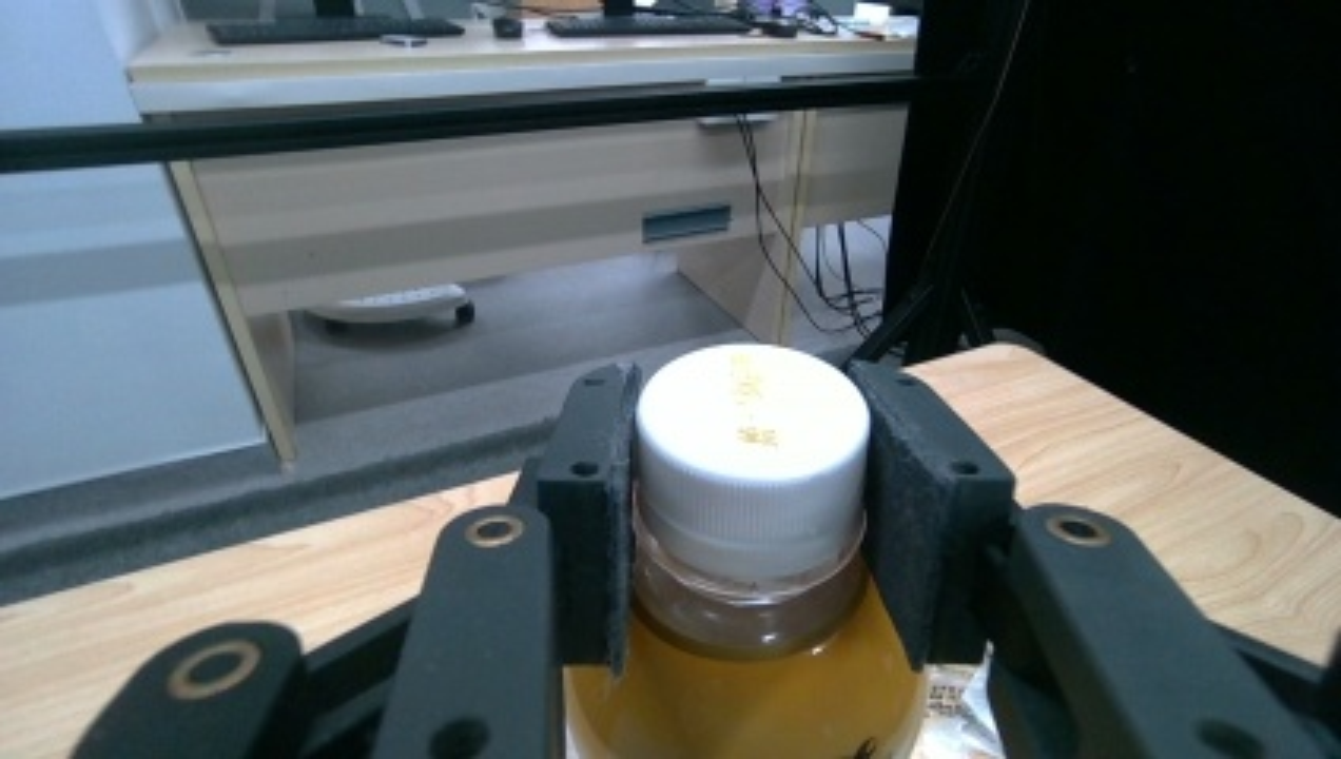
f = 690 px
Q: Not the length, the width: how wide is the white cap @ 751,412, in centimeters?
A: 3 centimeters.
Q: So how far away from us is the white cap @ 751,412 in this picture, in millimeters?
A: 86 millimeters.
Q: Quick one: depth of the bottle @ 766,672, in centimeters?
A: 8 centimeters.
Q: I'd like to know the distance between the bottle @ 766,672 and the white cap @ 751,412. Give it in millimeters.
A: 30 millimeters.
